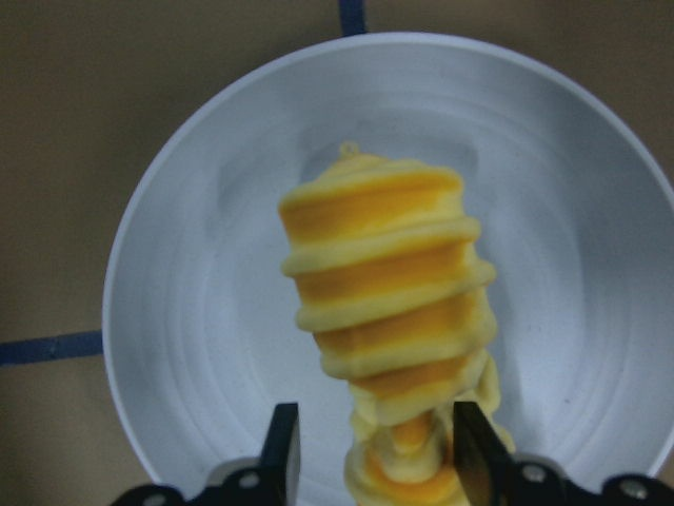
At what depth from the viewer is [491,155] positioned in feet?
0.58

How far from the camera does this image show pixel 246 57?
17.8 centimetres

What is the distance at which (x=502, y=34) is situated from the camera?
0.562 feet

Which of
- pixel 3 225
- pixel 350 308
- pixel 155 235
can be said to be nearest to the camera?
pixel 350 308

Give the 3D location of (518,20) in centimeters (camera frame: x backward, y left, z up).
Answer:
(-17.0, -6.3, 8.1)

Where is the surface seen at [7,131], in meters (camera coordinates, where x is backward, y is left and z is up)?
(-0.187, 0.127, 0.047)

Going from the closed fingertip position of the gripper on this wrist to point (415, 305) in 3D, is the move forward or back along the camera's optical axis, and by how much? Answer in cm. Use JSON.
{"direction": "back", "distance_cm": 2.8}

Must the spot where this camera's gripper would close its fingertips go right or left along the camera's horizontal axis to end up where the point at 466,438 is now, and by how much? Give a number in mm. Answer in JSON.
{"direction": "right", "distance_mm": 24}

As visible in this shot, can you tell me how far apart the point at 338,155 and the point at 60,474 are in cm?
18.3

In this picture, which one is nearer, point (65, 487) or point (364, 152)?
point (364, 152)

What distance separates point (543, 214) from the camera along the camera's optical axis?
181 mm

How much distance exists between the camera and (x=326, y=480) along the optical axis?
0.20 m

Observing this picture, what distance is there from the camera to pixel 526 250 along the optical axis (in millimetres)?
183

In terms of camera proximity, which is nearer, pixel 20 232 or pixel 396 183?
pixel 396 183

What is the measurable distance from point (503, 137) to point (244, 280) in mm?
110

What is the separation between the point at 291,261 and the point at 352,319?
0.03m

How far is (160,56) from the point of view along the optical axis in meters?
0.18

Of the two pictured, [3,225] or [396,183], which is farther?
[3,225]

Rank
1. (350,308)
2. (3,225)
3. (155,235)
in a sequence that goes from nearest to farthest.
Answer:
(350,308) < (155,235) < (3,225)

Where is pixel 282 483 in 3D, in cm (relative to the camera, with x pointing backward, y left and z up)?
(-11.7, 1.3, -5.5)

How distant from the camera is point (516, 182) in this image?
0.18m

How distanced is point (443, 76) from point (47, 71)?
0.14 meters

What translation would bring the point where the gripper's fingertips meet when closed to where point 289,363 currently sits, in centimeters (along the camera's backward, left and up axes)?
(-3.7, 3.2, 1.3)

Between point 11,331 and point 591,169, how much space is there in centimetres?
23.2

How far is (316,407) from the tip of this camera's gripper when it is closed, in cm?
4.5

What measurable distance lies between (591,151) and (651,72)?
43mm

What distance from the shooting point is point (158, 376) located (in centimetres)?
18.4
